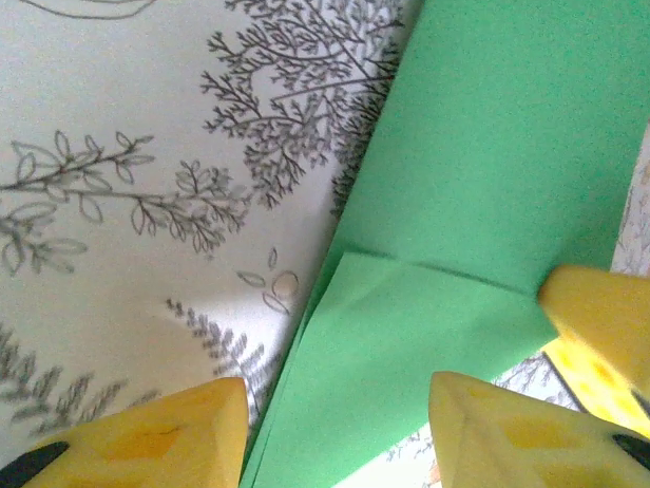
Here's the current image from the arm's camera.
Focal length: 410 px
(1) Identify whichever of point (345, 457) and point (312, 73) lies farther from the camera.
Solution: Point (345, 457).
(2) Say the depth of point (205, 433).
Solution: 6.7 cm.
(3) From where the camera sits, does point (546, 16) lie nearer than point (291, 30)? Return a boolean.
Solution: False
